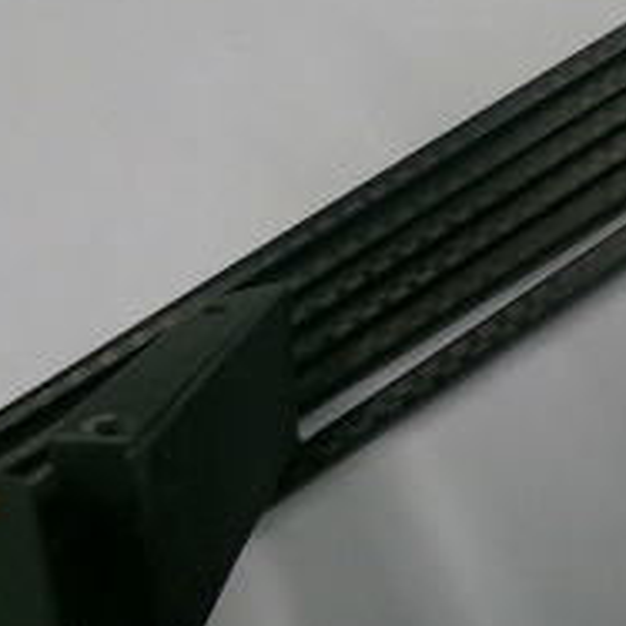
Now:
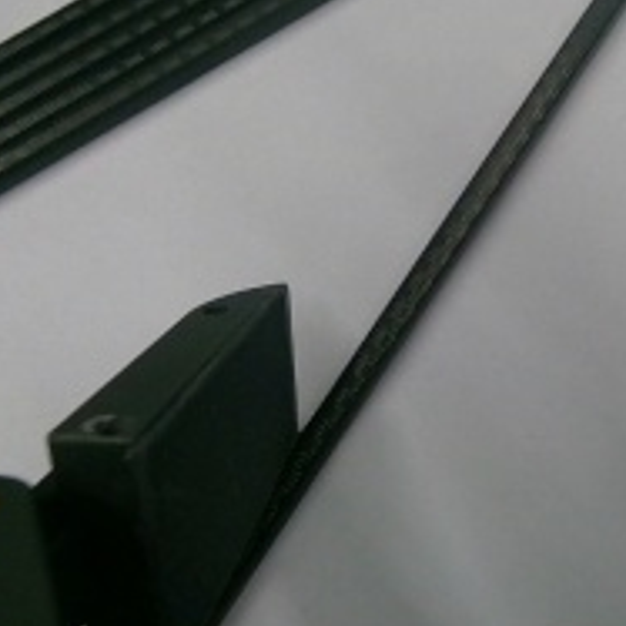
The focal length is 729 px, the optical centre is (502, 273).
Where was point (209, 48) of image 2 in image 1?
[322, 386]
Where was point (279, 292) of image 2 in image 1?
on the gripper
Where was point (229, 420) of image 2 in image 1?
on the gripper
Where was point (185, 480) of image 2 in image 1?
on the gripper
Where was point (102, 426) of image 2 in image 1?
on the gripper
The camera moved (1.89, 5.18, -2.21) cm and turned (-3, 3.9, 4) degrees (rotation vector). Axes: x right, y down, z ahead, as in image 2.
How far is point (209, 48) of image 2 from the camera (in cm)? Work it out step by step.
Match in image 1: (322, 386)
Lens distortion: small
Without the rotation = (322, 386) rotated by (3, -3.9, -4) degrees = (277, 363)
Parallax in y = 363 - 48 = 315 px
Pixels from centre = 363 - 273 = 90 px
Depth = (focal length * move down - pixels from centre * move ahead) / parallax = (729 * 5.18 - 90 * (-2.21)) / 315 = (3776.22 - (-198.9)) / 315 = 3975.12 / 315 = 12.6 cm
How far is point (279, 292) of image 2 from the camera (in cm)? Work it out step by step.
Match in image 1: it moves with the camera, so can't triangulate
Depth ≈ 8.8 cm
